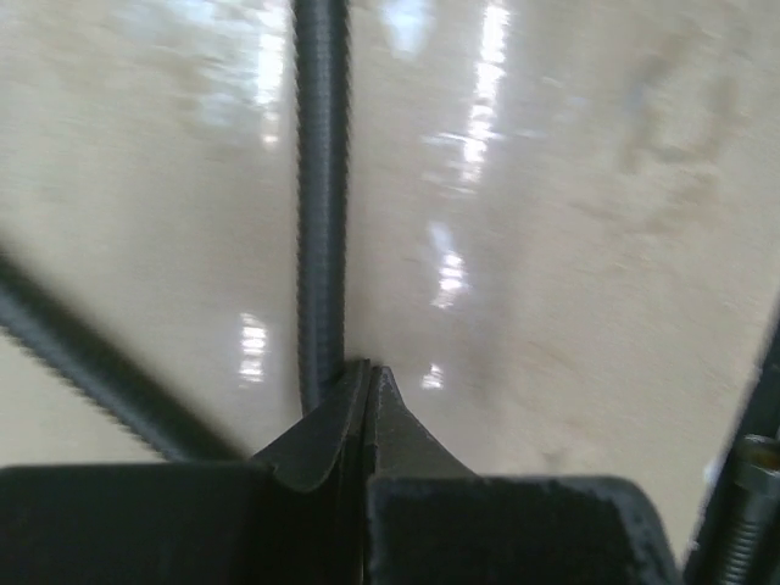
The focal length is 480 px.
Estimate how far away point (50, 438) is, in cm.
14.7
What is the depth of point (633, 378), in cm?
16.2
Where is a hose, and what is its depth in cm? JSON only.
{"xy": [321, 184], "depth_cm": 12.6}
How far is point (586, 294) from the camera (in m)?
0.15
